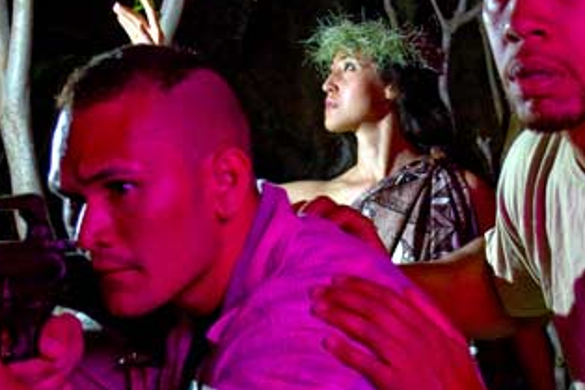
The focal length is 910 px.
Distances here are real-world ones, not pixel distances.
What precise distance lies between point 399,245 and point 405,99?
0.95 metres

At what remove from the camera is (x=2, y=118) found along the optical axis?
2897mm

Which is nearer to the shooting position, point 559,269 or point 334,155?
point 559,269

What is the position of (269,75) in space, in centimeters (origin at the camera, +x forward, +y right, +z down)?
(741, -19, -97)

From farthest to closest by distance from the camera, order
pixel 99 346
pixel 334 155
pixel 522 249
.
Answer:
pixel 334 155
pixel 522 249
pixel 99 346

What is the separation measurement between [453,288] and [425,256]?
258cm

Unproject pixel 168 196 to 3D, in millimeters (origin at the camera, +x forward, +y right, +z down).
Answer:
(1759, -237, 4)

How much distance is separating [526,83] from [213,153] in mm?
789

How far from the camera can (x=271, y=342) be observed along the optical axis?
149 cm

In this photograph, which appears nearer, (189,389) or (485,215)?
(189,389)

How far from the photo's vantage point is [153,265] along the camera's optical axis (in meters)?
1.76

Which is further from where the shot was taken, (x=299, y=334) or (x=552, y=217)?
(x=552, y=217)

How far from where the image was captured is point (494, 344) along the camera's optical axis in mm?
6790

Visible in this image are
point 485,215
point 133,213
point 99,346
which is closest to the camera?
point 133,213

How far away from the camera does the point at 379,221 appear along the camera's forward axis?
18.6ft

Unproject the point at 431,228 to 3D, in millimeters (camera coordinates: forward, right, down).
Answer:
(5517, 851, 206)

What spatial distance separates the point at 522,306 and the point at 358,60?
332 centimetres

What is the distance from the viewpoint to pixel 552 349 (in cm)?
547

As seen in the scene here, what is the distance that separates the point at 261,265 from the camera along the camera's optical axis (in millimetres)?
1785

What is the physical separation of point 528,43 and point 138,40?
1543 mm

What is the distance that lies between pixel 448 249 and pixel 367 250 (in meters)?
3.70

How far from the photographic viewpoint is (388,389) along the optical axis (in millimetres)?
1497

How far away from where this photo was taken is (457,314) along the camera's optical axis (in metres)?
2.88
